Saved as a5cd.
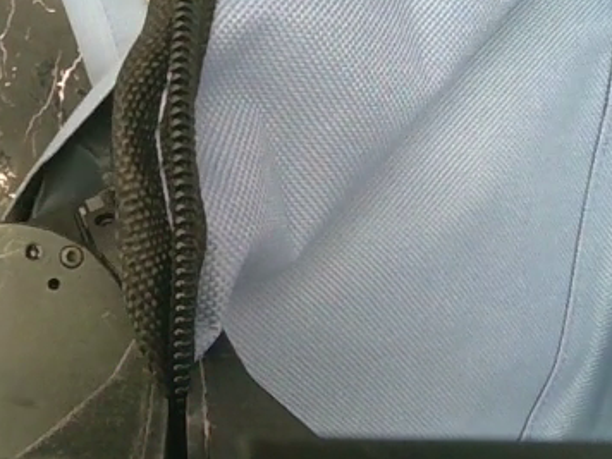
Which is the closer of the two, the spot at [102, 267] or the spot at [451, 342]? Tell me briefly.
The spot at [102, 267] is in front.
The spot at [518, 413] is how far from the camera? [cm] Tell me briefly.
It's 25.0 centimetres away.
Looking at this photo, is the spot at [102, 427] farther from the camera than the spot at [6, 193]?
Nope.
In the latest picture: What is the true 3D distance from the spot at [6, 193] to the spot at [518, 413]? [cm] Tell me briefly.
I get 28.3 centimetres.
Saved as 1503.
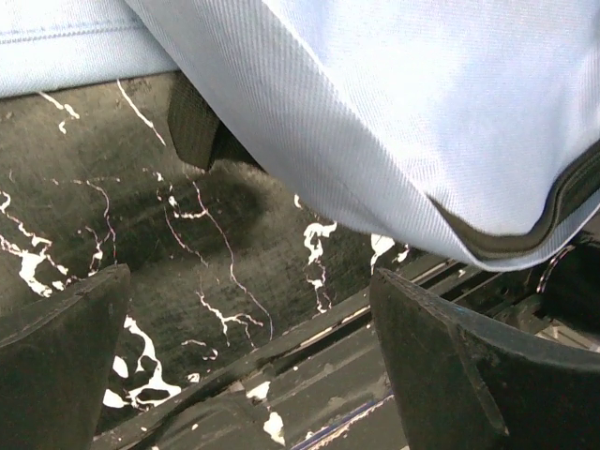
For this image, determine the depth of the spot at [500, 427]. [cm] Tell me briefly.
The camera is 7.6 centimetres from the spot at [500, 427].
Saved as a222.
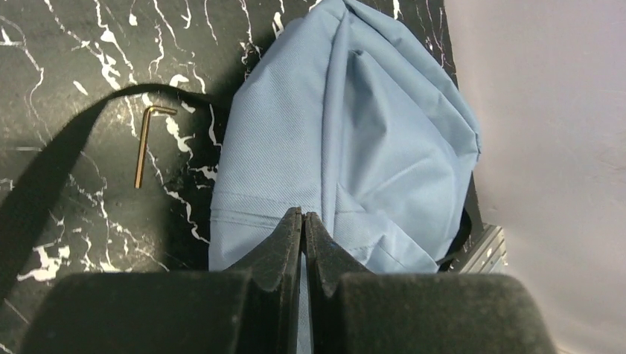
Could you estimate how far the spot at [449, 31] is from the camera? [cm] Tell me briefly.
Approximately 47.8 centimetres.
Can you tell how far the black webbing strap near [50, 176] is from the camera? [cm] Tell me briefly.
It's about 19.8 centimetres away.
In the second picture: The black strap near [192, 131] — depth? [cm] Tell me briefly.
It's about 18.2 centimetres away.
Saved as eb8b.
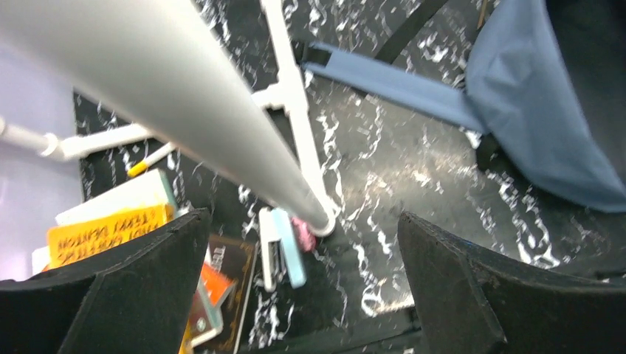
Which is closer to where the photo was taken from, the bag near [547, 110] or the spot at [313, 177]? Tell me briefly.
The bag near [547, 110] is the nearer one.
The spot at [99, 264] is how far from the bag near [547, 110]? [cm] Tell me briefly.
40.8 centimetres
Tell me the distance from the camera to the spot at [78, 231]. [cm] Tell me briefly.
About 33.5 centimetres from the camera.
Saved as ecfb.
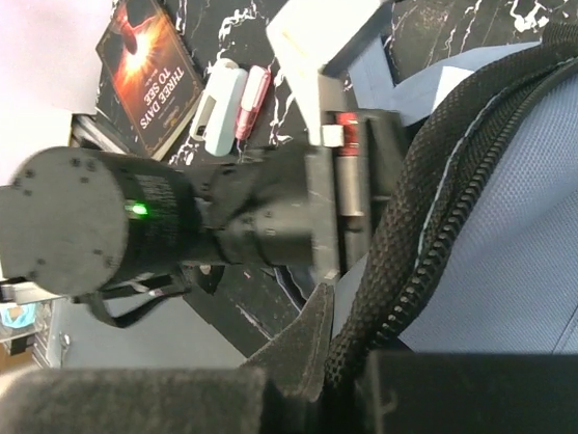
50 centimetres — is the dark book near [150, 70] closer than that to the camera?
Nope.
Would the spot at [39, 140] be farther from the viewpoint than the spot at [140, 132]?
Yep.
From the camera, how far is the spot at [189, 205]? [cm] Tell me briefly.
The spot at [189, 205] sits about 20.6 centimetres away.
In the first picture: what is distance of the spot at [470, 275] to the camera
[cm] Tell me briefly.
Roughly 23.3 centimetres from the viewpoint.
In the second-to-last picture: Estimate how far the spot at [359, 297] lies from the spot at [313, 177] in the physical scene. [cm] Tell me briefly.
The distance is about 16.7 centimetres.
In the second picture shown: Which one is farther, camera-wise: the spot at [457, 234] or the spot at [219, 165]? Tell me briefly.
The spot at [219, 165] is further.
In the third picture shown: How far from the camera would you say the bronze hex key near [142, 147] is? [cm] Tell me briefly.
It's about 23.0 centimetres away.
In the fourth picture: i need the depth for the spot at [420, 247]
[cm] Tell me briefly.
It's about 12.0 centimetres away.
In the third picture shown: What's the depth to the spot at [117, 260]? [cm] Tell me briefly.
Depth: 22.5 centimetres.
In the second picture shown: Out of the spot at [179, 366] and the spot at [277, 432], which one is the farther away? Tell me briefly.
Farther: the spot at [277, 432]
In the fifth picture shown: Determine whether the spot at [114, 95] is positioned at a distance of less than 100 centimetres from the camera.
Yep.
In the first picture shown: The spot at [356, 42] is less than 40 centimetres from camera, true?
Yep.
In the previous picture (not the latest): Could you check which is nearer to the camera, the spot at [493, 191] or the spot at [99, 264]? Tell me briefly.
The closer one is the spot at [99, 264].
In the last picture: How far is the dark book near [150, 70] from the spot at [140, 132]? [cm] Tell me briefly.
Looks like 8.7 centimetres.
